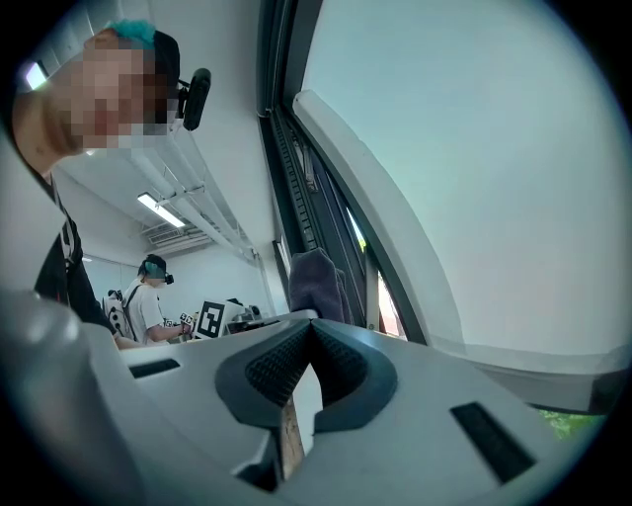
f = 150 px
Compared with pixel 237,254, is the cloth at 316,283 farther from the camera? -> No.
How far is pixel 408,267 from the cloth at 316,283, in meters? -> 0.177 m or so.
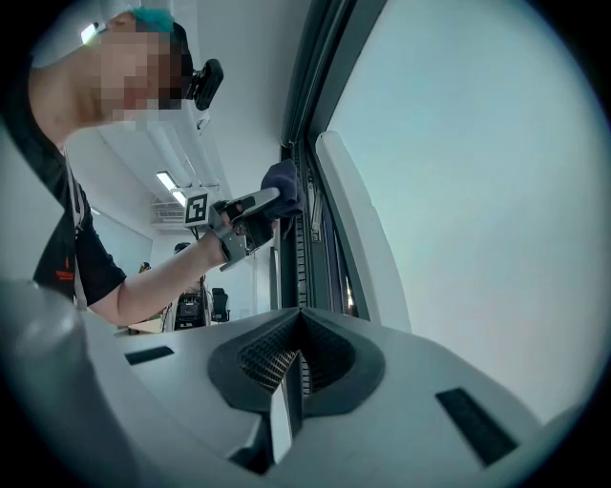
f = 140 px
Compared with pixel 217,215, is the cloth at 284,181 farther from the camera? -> Yes.
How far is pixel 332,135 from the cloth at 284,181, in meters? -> 0.208 m or so.
